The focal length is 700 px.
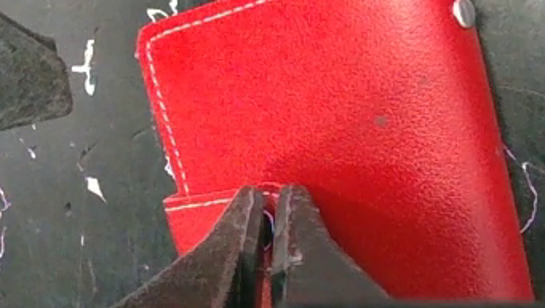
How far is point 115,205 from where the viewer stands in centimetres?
20.1

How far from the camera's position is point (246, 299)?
8.6 centimetres

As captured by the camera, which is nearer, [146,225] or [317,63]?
[317,63]

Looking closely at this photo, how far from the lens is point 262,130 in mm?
152

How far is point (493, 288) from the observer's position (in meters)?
0.135

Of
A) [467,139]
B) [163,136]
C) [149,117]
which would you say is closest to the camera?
[467,139]

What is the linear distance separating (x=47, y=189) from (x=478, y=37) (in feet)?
0.447

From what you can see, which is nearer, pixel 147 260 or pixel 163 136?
pixel 163 136

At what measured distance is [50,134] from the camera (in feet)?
0.685

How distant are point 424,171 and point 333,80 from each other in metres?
0.026

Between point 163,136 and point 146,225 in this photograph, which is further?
point 146,225

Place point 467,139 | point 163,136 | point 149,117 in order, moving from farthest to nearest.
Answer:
1. point 149,117
2. point 163,136
3. point 467,139

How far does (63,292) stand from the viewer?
0.716ft

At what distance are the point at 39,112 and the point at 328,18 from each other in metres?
0.063

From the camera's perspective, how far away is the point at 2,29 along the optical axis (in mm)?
138

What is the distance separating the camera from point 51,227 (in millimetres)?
215

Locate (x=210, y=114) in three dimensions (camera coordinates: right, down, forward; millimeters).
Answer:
(-14, -9, 159)

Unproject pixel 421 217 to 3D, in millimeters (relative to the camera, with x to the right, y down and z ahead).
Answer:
(30, 13, 138)

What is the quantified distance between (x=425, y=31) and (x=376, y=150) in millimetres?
26

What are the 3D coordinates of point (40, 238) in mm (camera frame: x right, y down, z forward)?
(-71, 26, 219)

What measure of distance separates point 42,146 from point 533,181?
14.1 centimetres

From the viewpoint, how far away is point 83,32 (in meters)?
0.195

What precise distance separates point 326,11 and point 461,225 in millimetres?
50
